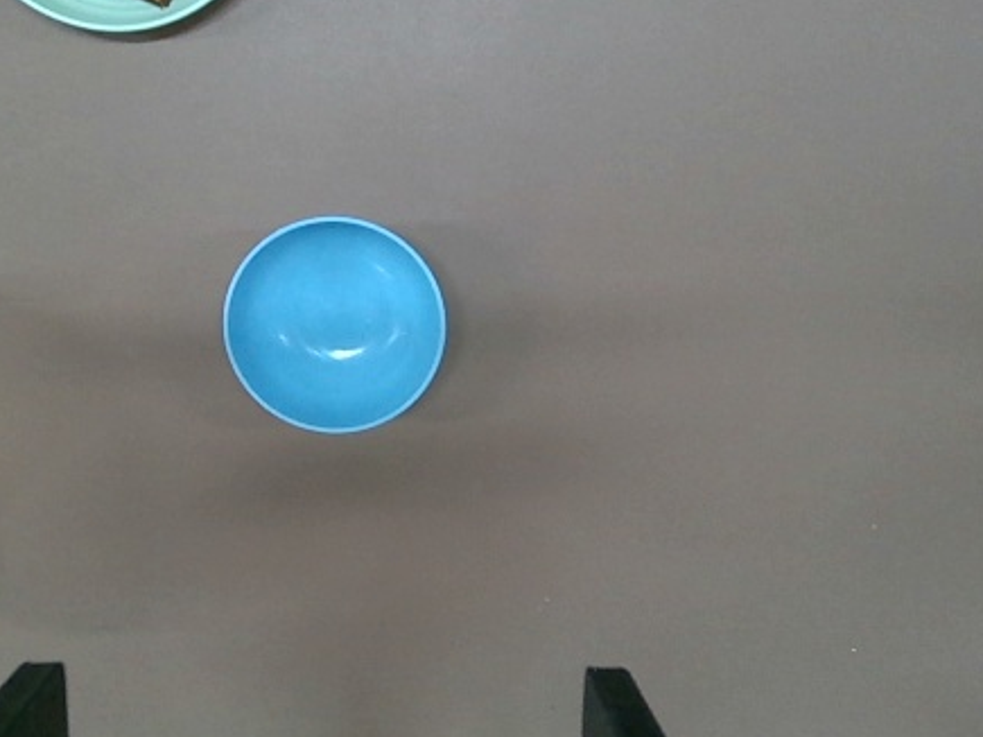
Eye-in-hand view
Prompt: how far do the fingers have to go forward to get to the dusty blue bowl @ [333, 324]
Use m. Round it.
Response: 0.41 m or so.

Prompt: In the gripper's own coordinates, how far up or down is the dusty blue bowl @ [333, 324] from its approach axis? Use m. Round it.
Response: The gripper should go 0.05 m up.

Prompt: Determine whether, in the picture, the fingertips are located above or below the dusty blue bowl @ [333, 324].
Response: In the picture, the fingertips are below the dusty blue bowl @ [333, 324].

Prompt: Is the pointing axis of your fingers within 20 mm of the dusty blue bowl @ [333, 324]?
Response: no

